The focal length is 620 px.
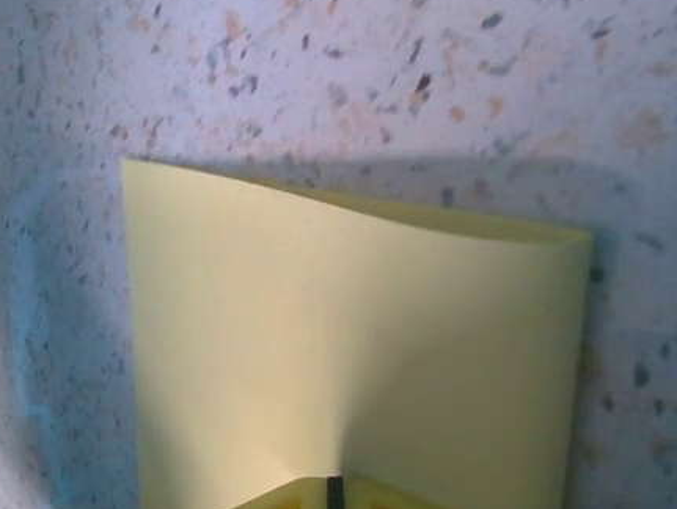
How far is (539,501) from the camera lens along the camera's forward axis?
7.2cm

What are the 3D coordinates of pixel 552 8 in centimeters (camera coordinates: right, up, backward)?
(2.2, 2.5, -6.5)

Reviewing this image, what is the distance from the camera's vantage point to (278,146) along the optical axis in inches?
3.67

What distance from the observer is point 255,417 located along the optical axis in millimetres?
105

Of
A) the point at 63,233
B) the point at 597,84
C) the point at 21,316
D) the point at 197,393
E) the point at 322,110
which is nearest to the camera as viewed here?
the point at 597,84

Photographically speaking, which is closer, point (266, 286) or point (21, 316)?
point (266, 286)

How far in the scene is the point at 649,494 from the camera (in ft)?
0.212

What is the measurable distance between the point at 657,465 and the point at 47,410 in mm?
156

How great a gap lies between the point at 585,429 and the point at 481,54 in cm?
4.4

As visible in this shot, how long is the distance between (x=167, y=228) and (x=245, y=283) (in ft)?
0.076

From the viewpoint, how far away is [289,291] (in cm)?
9.4

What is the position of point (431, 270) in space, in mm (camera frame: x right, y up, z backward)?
(11, -2, -76)

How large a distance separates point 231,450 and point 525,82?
0.081 metres

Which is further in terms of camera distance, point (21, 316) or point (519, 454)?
point (21, 316)

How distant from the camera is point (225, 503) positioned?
0.384ft

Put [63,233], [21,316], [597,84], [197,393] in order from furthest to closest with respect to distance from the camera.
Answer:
1. [21,316]
2. [63,233]
3. [197,393]
4. [597,84]

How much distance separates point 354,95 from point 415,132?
11 mm

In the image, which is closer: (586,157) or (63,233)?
(586,157)

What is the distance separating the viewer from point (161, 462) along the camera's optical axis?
0.131 m

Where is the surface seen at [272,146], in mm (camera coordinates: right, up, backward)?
(-10, 16, -94)

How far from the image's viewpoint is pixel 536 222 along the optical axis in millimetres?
69

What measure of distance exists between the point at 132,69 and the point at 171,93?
0.043ft

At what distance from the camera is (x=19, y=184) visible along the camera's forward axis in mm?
155
